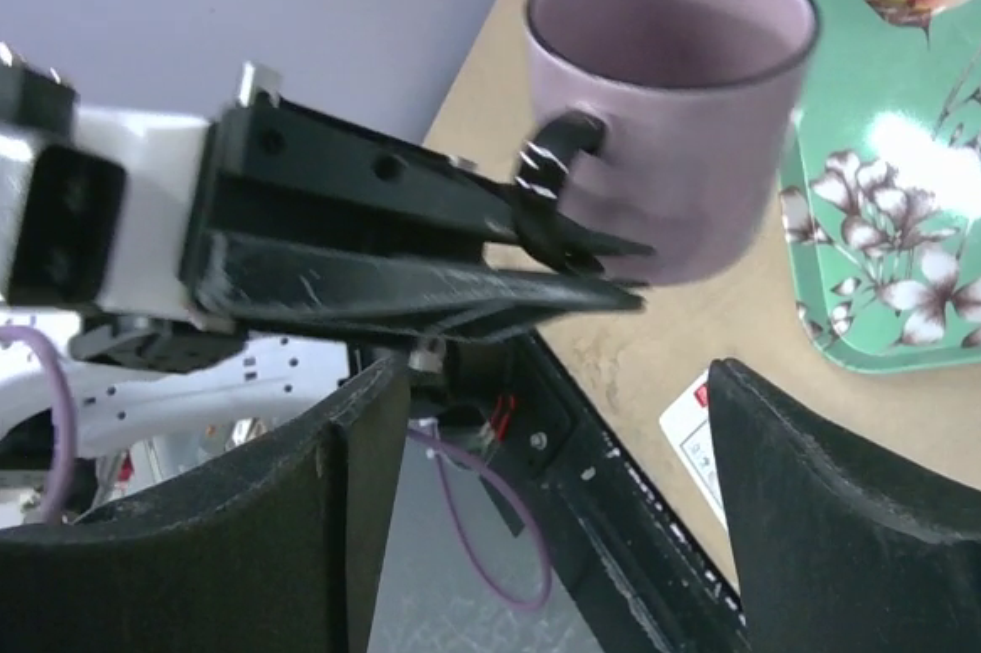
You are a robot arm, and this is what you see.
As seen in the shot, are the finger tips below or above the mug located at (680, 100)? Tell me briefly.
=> In the shot, the finger tips are below the mug located at (680, 100).
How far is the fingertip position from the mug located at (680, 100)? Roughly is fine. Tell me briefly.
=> Close to 9 cm.
